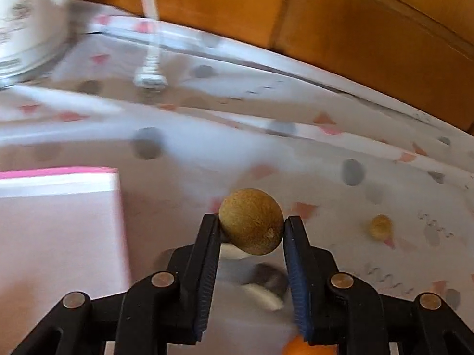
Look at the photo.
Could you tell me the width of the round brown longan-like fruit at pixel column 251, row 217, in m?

I'd estimate 0.026 m.

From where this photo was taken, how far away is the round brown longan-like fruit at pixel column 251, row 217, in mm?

It's 123 mm away.

